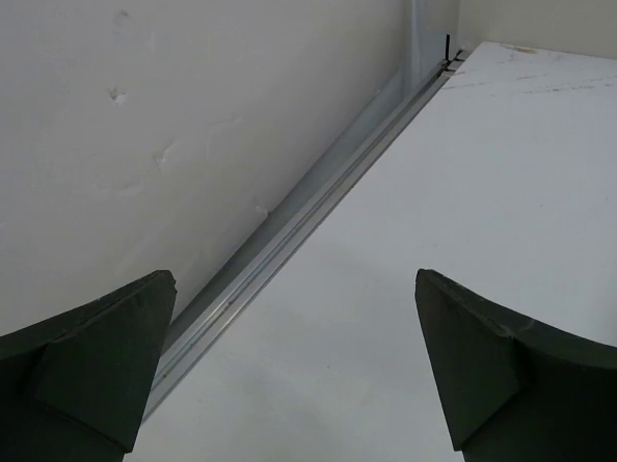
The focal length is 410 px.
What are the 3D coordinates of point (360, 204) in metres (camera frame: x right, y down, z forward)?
(0.050, -0.026, 0.391)

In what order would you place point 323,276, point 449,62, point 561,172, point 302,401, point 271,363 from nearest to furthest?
point 302,401, point 271,363, point 323,276, point 561,172, point 449,62

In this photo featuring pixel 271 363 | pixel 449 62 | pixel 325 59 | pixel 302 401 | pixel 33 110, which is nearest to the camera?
pixel 33 110

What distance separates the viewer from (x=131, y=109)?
28.3cm

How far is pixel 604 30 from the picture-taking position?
46.3 cm

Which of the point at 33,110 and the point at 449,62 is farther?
the point at 449,62

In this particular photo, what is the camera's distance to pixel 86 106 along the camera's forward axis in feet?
0.844

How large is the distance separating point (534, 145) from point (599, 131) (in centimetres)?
6.7

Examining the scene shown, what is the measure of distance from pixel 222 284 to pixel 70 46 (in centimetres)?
24.6

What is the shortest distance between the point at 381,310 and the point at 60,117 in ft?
0.838

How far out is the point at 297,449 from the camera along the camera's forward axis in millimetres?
259

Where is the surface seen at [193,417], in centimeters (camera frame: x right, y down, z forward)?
(-8.1, 13.2, 28.4)

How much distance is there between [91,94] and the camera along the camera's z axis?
10.14 inches

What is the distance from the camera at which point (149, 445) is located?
27.7cm

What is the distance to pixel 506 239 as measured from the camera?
0.337 m

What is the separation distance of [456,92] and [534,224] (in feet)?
0.704

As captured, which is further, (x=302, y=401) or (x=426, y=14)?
(x=426, y=14)

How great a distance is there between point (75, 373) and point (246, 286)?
10.48 inches

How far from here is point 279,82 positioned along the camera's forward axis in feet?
1.302

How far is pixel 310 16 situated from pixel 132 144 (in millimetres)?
220

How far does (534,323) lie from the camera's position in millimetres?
92

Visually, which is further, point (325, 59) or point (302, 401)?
point (325, 59)

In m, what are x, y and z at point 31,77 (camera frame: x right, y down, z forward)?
(-0.156, -0.087, 0.227)
